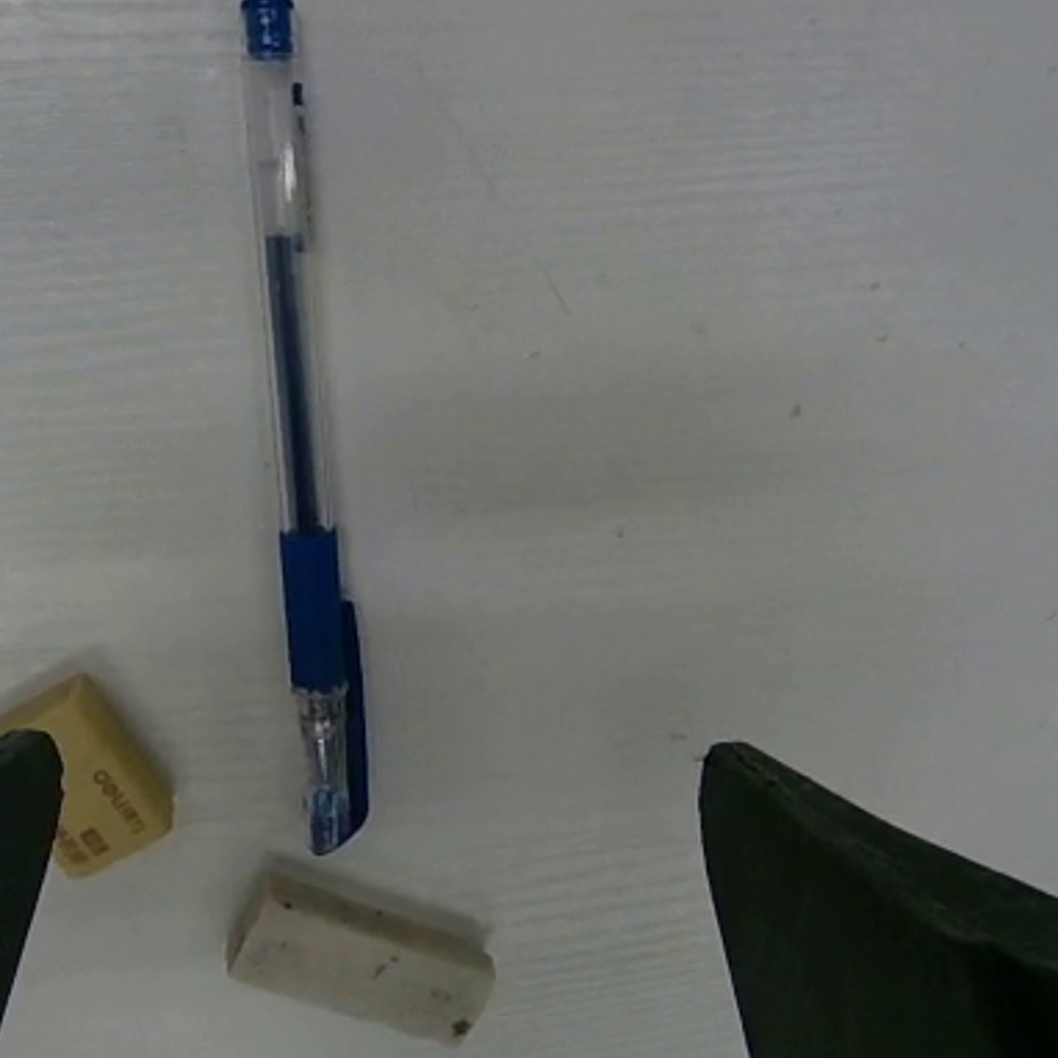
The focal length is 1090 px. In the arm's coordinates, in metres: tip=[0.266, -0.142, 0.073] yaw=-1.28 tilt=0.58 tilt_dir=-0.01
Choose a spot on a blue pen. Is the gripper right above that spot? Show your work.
Blue pen: at (322, 619)
Going straight down, the gripper lands at: (331, 640)
Gap right in the picture ≈ -0.002 m
Gap up in the picture ≈ 0.005 m
Picture right, in the arm's axes = (cos(yaw), sin(yaw)) = (cos(-1.28), sin(-1.28)) = (0.287, -0.958)
Picture up, in the arm's axes = (-sin(yaw), cos(yaw)) = (0.958, 0.287)
Move = gap right × picture right + gap up × picture up = -0.002 × (0.287, -0.958) + 0.005 × (0.958, 0.287) = (0.004, 0.003) m
Target = tip + move = (0.266, -0.142) + (0.004, 0.003) = (0.270, -0.139) m
Length of the move = √(0.004² + 0.003²) = 0.005 m
Lined up (within 0.02 m)? 0.005 < 0.02, so yes
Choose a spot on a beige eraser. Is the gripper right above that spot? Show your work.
Beige eraser: at (120, 796)
Going straight down, the gripper lands at: (331, 640)
Gap right in the picture ≈ -0.039 m
Gap up in the picture ≈ -0.027 m
Picture right, in the arm's axes = (cos(yaw), sin(yaw)) = (cos(-1.28), sin(-1.28)) = (0.287, -0.958)
Picture up, in the arm's axes = (-sin(yaw), cos(yaw)) = (0.958, 0.287)
Move = gap right × picture right + gap up × picture up = -0.039 × (0.287, -0.958) + (-0.027) × (0.958, 0.287) = (-0.037, 0.030) m
Target = tip + move = (0.266, -0.142) + (-0.037, 0.030) = (0.229, -0.112) m
Length of the move = √((-0.037)² + 0.030²) = 0.048 m
Lined up (within 0.02 m)? 0.048 ≥ 0.02, so no
